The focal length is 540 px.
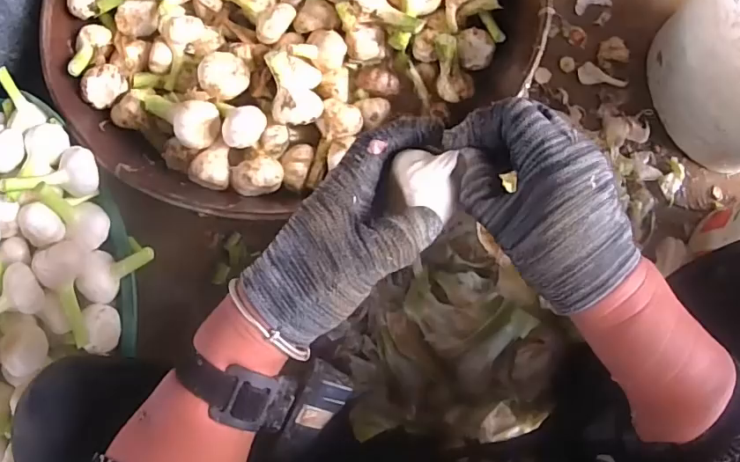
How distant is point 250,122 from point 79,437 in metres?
0.375

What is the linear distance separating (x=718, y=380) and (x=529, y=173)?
0.174 metres

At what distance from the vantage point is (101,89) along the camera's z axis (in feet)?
1.932

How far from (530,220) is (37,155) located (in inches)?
20.62

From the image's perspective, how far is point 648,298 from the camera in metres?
0.282

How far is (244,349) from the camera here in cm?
28.7

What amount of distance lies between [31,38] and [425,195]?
689mm

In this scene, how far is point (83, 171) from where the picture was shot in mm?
537

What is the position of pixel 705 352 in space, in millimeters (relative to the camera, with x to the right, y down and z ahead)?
(205, 67, 275)

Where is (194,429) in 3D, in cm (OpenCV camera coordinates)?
(-9.7, 11.2, 28.0)

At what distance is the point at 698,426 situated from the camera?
0.878 feet

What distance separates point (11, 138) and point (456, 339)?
56.2cm

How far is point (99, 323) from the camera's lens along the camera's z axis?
538 mm

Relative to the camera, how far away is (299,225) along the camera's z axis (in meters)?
0.294

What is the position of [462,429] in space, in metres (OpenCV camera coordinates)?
(0.116, 0.235, 0.616)

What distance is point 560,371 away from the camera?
0.569m

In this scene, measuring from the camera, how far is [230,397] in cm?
28.4
